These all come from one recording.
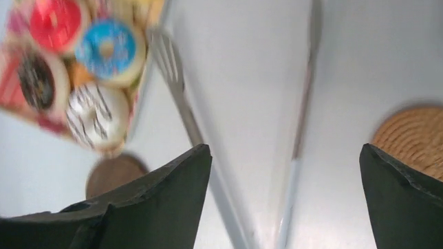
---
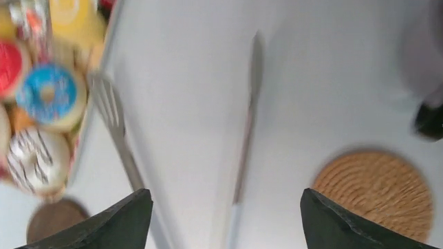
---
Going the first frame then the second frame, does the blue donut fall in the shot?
yes
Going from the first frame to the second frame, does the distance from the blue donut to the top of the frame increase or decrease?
increase
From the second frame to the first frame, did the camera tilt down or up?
down
